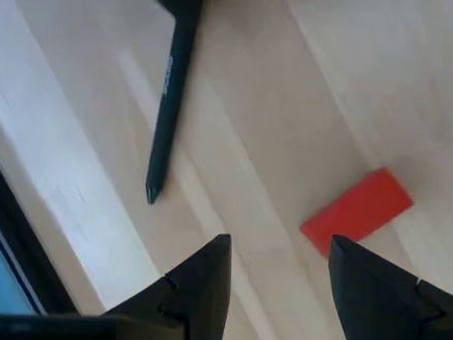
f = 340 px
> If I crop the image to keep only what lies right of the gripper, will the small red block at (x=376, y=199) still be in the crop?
yes
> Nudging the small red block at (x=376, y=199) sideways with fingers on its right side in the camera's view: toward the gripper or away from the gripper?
toward the gripper
